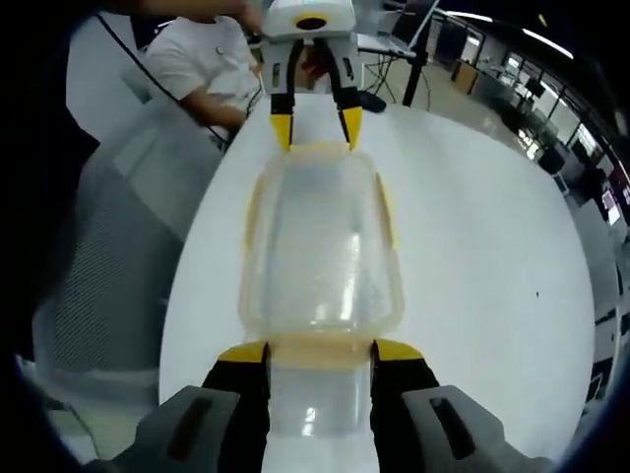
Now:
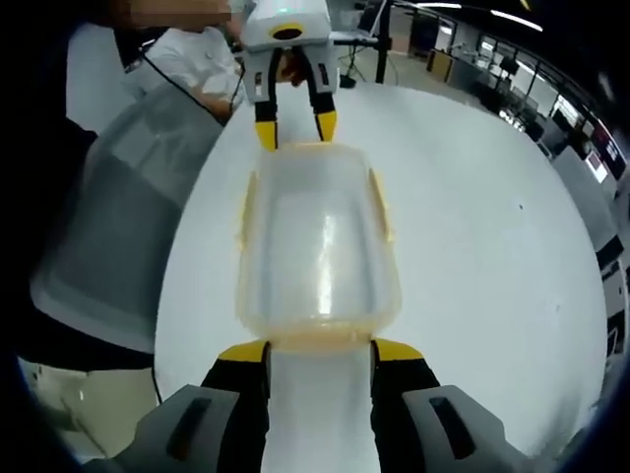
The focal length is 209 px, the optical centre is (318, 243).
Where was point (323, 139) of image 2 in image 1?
moved
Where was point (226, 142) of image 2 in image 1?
[224, 182]
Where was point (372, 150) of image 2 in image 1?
[399, 223]
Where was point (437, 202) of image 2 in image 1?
[457, 304]
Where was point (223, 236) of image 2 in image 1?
[219, 328]
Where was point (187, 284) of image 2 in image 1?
[185, 369]
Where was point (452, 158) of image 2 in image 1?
[483, 232]
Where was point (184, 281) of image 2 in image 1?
[182, 365]
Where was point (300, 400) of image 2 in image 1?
out of view
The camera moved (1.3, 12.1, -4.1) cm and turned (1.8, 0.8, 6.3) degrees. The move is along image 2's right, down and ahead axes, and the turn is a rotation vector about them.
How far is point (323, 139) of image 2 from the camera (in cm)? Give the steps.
Match in image 1: it moved, so can't triangulate
Depth by eye ~ 20.5 cm
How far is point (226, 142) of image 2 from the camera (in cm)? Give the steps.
Match in image 1: (224, 182)
Lens distortion: too large to triangulate
Depth by eye ~ 33.2 cm
